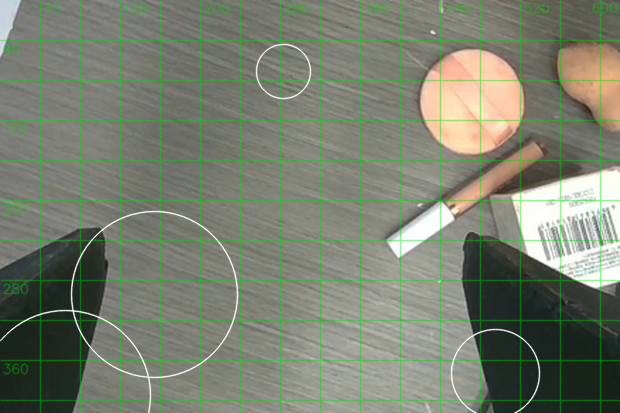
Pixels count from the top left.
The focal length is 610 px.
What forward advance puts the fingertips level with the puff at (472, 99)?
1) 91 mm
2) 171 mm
2
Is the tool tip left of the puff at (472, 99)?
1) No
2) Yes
2
